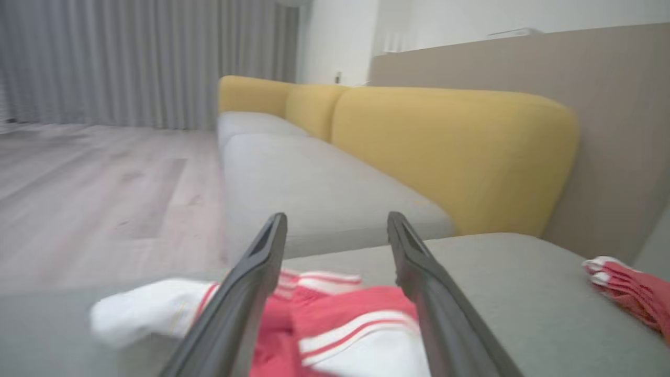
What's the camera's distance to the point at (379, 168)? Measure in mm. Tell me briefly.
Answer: Maybe 1123 millimeters.
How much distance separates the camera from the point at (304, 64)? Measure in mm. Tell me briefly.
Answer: I'd estimate 3057 millimeters.
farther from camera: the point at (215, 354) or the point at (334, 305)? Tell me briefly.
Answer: I think the point at (334, 305).
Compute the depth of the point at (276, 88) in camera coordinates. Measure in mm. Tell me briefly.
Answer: It's roughly 2498 millimeters from the lens.
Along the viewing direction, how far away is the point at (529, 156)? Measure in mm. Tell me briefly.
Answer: 631 millimeters.
